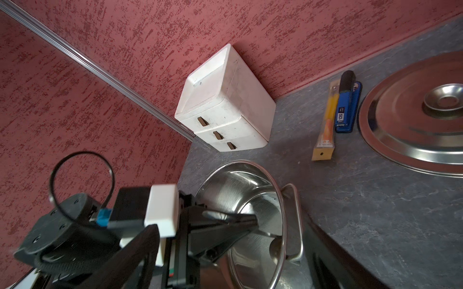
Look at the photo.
The steel pot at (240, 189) is positioned to the gripper's right.
The lid at (410, 112) lies roughly 45 cm from the fingertips.
The straight-line distance between the gripper tips and the white box at (225, 96) is 39 cm.
The forward distance from the fingertips along the gripper's axis to the steel pot is 30 cm.
